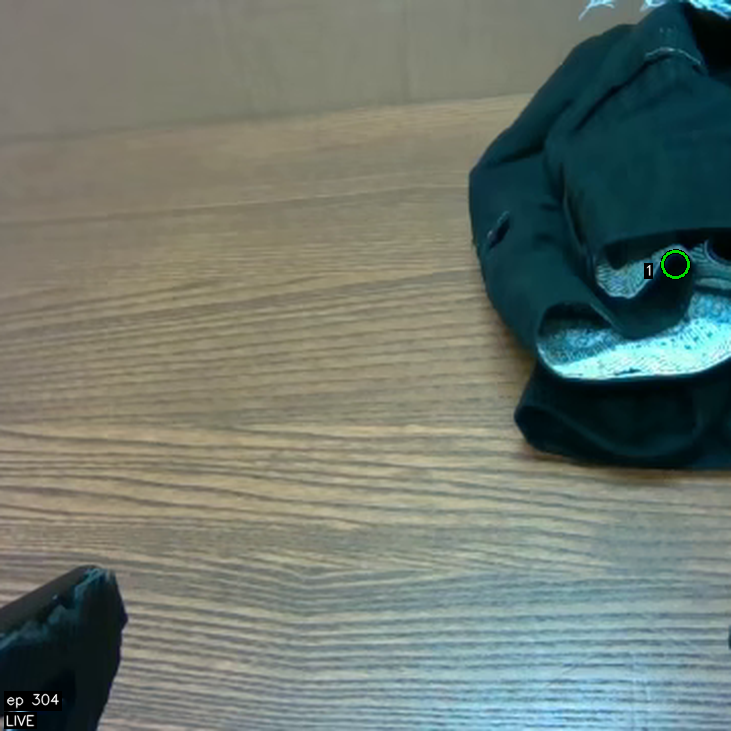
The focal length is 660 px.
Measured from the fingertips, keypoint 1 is 0.210 m away.
